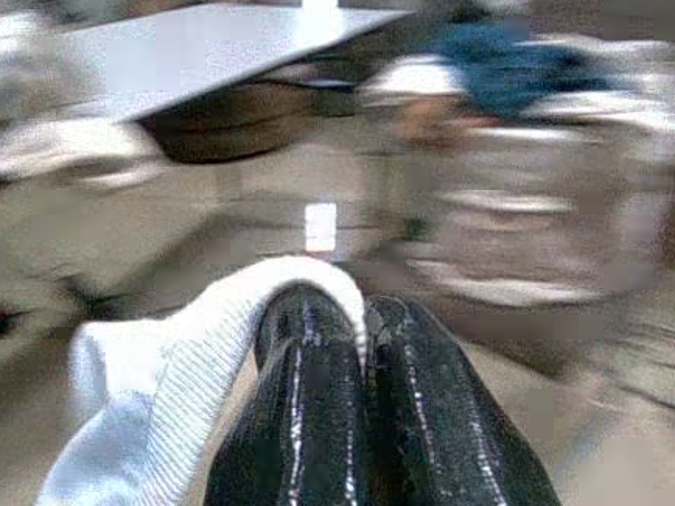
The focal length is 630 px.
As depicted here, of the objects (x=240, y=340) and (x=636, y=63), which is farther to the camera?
(x=636, y=63)

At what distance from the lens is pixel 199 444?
9.5 cm

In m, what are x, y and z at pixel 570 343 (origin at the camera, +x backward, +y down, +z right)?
(-0.842, 0.119, 0.306)

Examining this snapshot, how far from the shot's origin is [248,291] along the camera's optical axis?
0.317 feet

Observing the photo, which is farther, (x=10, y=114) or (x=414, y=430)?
(x=10, y=114)

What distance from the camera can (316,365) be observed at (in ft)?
0.235

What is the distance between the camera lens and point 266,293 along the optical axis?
9.3cm

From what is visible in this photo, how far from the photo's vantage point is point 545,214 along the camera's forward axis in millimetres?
836

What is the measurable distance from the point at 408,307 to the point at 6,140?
0.707m

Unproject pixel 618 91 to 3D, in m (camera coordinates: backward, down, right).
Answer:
(-0.785, -0.198, 0.343)

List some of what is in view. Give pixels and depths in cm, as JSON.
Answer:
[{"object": "white garment", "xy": [142, 422], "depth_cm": 9.8}]

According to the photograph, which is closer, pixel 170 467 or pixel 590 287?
pixel 170 467

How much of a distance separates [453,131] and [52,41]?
0.504 m

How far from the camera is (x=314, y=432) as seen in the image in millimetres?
63

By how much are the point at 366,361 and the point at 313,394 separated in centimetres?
1.8

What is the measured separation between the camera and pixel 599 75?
0.798 meters

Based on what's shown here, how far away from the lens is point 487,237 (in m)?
0.875
